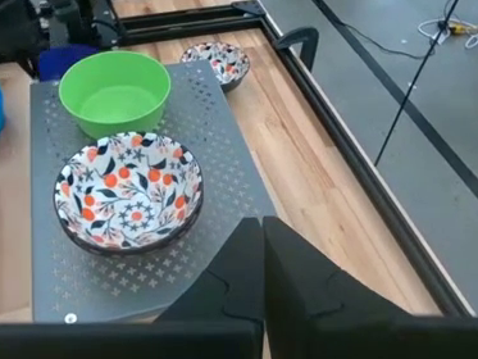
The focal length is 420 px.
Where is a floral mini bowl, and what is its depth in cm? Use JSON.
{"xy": [128, 191], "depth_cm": 38.5}
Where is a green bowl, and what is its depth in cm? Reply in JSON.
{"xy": [114, 85], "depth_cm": 50.0}
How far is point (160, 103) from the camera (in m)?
0.440
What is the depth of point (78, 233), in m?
0.312
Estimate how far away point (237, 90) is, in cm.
76.1
